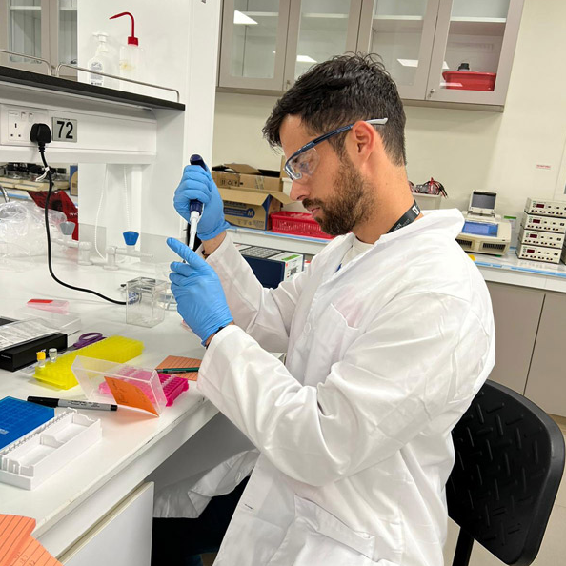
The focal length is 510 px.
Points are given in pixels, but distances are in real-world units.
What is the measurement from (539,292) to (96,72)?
221 cm

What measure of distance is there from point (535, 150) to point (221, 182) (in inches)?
73.9

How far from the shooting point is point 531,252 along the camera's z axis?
269 cm

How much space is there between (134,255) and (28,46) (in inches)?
91.0

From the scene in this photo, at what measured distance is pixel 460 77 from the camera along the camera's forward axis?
2.78 m

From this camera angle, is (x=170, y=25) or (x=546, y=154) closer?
(x=170, y=25)

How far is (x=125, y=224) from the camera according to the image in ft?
5.87

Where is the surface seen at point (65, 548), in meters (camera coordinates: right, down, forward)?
(-0.30, 0.36, 0.69)

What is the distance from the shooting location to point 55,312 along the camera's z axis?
1277 millimetres

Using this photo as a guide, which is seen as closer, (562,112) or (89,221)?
(89,221)

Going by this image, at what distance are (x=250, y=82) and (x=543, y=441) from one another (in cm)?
280

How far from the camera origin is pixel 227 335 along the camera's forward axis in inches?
36.5

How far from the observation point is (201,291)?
1024 mm

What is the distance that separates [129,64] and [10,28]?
222 centimetres

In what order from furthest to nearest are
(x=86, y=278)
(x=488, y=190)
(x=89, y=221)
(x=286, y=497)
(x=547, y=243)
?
1. (x=488, y=190)
2. (x=547, y=243)
3. (x=89, y=221)
4. (x=86, y=278)
5. (x=286, y=497)

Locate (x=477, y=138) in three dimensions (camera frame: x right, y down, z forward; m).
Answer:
(1.18, -0.88, 3.09)

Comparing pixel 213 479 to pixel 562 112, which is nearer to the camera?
pixel 213 479

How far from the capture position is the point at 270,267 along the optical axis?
1574 millimetres

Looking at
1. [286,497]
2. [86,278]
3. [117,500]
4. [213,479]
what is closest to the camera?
[117,500]

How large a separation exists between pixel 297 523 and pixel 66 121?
42.8 inches

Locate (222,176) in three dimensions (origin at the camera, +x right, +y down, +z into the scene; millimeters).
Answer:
(-363, -638, 3057)

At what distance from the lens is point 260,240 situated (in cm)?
301

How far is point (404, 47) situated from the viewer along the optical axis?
2914 millimetres
